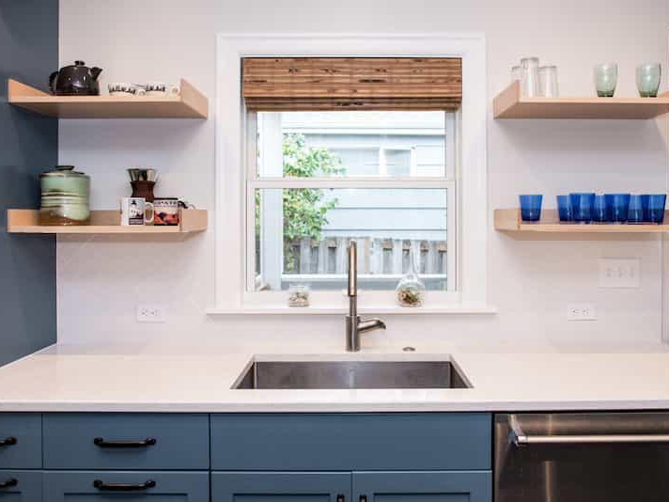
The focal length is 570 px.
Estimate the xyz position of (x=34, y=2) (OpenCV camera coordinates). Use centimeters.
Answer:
(-110, -91, 212)

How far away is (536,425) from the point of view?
62.3 inches

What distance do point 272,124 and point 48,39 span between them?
905mm

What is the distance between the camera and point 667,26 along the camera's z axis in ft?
7.41

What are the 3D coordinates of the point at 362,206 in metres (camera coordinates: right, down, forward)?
(0.12, -0.19, 2.42)

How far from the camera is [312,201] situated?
2425 millimetres

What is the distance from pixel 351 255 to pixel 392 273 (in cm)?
38

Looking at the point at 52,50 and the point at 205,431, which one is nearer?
the point at 205,431

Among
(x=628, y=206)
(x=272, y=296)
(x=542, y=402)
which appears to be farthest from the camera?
(x=272, y=296)

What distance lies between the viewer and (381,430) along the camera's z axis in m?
1.59

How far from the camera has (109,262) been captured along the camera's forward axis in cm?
232

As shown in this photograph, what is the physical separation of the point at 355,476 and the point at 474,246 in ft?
3.51

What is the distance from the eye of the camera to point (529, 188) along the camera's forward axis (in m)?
2.27

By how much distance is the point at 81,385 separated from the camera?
1.74 metres

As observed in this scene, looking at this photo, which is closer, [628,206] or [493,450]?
[493,450]

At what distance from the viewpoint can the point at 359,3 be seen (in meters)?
2.29

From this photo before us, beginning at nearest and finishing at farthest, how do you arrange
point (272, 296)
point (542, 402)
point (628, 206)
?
point (542, 402) < point (628, 206) < point (272, 296)

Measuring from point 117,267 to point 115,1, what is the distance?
106 cm

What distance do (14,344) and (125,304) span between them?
0.42 m

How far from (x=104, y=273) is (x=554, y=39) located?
2031 mm

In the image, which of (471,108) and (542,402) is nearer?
(542,402)

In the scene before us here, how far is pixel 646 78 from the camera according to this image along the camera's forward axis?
1.99m

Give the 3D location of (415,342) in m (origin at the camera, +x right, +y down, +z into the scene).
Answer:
(0.33, 0.37, 2.30)
